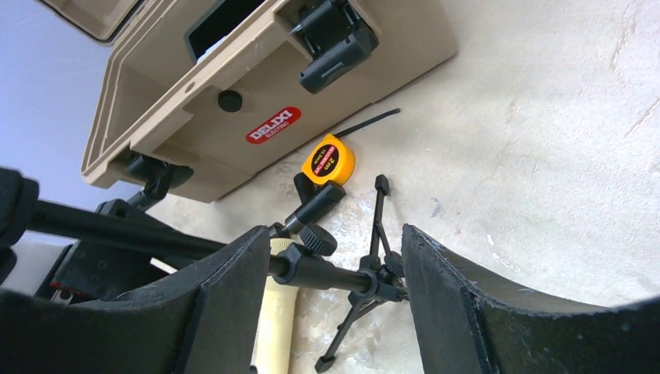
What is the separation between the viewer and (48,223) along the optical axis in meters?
0.101

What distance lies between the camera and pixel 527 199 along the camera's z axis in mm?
267

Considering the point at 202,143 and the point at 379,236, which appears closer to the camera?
the point at 379,236

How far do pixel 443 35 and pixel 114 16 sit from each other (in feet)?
1.549

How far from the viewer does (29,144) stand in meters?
0.611

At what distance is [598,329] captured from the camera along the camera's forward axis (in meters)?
0.043

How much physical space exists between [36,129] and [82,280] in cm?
59.1

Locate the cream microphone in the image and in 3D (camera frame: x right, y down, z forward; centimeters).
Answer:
(276,327), at (-6.0, 13.6, 33.7)

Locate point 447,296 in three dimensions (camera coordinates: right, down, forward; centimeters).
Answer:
(3.0, 2.8, 9.0)

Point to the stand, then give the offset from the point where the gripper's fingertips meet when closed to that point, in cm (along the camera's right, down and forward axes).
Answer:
[342, 276], offset (0.6, 2.8, 6.7)

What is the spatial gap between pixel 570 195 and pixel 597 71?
0.346 feet

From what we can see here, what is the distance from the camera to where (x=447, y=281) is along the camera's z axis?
0.089 m

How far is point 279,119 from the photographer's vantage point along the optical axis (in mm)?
377

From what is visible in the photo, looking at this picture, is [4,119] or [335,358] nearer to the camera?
[335,358]

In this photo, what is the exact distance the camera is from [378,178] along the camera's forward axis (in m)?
0.347

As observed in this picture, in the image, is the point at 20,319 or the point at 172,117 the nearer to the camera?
the point at 20,319

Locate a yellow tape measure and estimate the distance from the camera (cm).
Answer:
(328,160), 38.1 cm

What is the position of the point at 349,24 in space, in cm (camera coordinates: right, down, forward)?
(1.0, -12.8, 25.7)

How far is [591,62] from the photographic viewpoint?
270 millimetres

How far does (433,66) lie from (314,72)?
0.170 metres
